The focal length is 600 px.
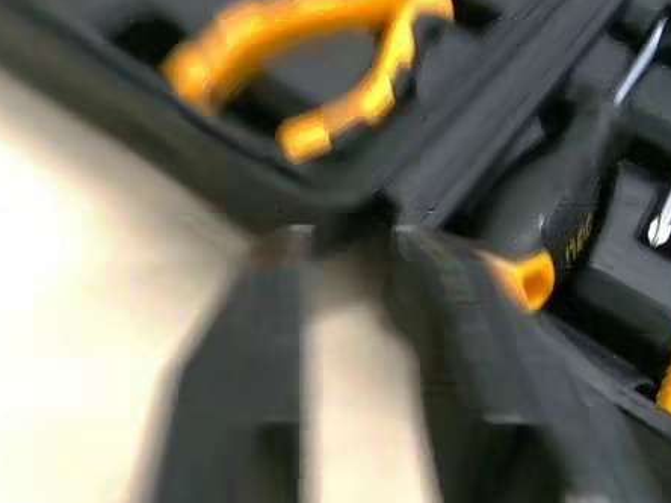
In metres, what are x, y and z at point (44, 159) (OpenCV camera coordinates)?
(-0.087, -0.027, 0.176)

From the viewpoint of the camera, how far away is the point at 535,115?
170 mm

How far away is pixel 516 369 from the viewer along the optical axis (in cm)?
6.7

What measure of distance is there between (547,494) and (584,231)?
0.350 feet

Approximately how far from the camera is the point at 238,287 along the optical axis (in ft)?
0.260

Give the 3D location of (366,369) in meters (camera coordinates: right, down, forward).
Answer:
(0.007, 0.029, 0.145)

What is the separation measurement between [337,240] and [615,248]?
0.073 metres

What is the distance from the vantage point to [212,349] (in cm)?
6.8

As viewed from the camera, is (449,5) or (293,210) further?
(449,5)

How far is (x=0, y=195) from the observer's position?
0.165 meters

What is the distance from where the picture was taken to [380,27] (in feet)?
0.620

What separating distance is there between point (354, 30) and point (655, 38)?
0.350ft

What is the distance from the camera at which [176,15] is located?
175 mm

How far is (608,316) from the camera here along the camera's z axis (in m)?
0.150

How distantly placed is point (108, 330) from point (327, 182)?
64mm

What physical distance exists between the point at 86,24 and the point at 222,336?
13.4 cm

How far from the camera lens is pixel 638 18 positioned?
0.212 meters

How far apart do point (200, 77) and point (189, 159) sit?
23mm

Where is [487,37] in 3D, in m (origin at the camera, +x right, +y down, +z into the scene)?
(0.045, -0.065, 0.184)
